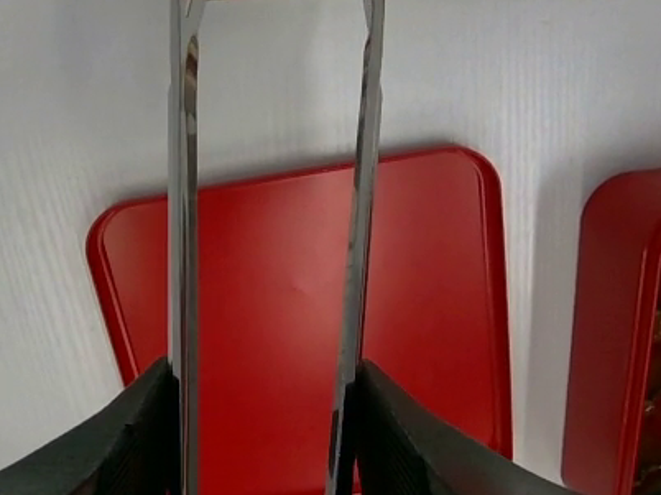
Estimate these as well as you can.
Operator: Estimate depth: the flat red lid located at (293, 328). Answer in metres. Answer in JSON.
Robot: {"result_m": 0.311}
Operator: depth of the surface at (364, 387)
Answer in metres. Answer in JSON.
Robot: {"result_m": 0.124}
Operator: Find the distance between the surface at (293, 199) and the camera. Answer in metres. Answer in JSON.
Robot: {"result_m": 0.292}
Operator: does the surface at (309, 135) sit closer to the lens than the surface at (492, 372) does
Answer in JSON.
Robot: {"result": true}
